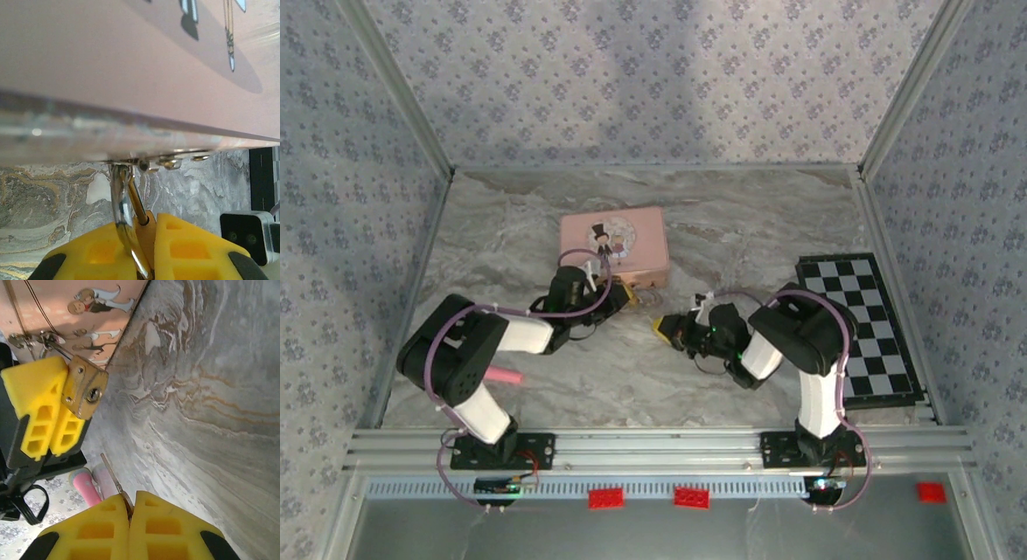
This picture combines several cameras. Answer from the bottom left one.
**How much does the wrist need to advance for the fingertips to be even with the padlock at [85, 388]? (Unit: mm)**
49 mm

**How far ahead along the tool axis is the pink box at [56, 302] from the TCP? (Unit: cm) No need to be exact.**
8 cm

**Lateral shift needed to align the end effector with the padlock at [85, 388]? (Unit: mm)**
Left 23 mm

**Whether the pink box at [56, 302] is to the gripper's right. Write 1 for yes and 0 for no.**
0

